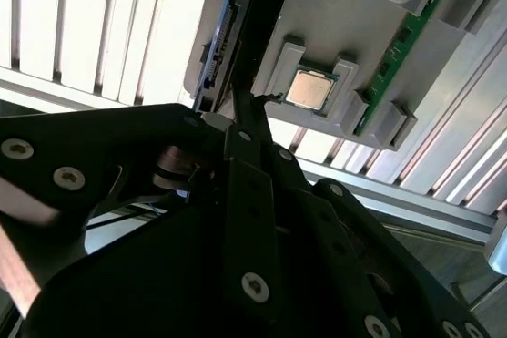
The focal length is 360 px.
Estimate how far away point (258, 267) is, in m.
0.070
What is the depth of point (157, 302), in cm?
6.2
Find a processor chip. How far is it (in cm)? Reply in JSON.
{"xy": [309, 90], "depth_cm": 30.6}
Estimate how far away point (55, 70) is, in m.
0.338
